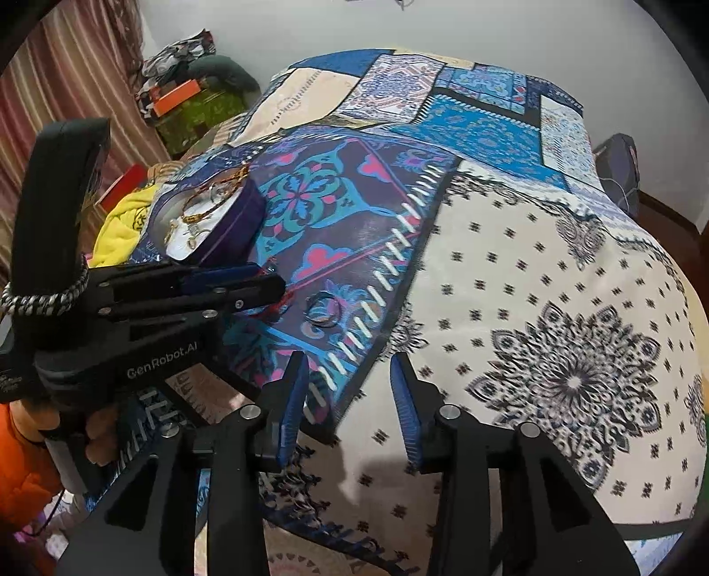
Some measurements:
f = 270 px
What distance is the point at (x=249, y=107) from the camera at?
1.449 m
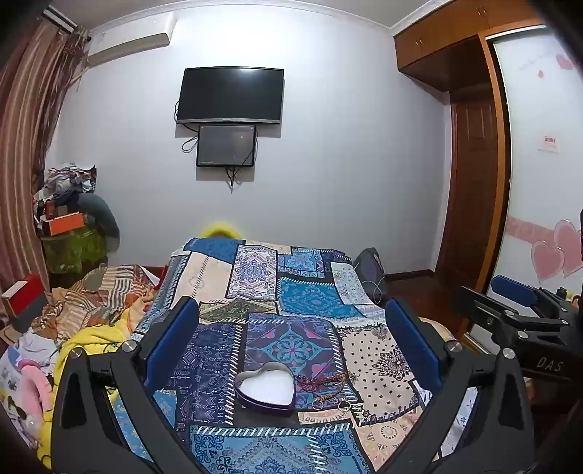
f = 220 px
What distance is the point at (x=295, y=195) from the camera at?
1.637 m
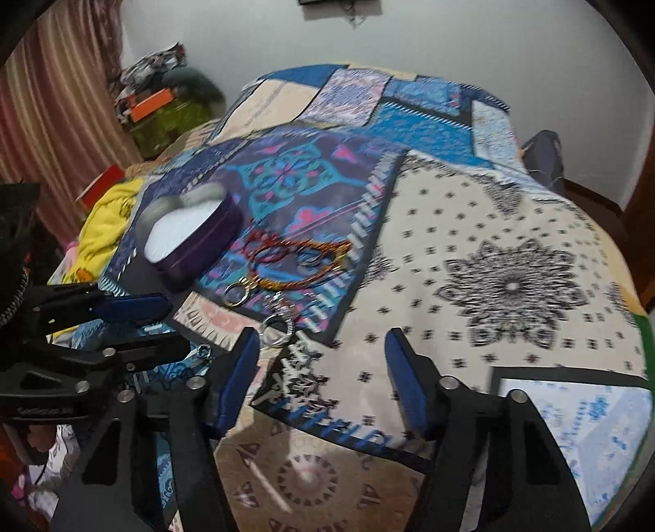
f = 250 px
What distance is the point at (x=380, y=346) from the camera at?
0.143 m
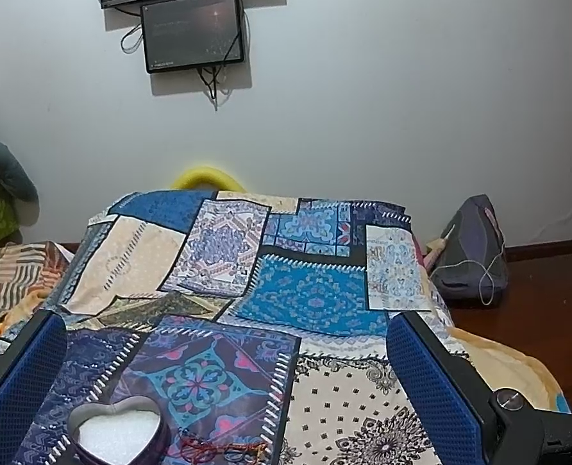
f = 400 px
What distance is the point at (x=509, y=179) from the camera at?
1.646 m
